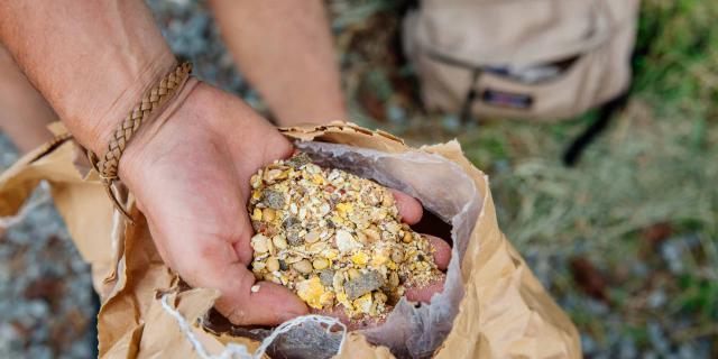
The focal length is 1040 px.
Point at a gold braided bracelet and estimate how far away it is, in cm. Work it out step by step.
Pixel: (132, 128)
Endpoints: (102, 183), (185, 62)
Size in pixels = √((185 - 102)² + (183 - 62)²) = 147 px
True size ≈ 6.8 cm
Distance from the camera = focal length × true size / size in pixels = 1040 × 6.8 / 147 = 48.1 cm
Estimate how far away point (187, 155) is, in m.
0.476
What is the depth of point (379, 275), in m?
0.469
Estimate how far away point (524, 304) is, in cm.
47.2
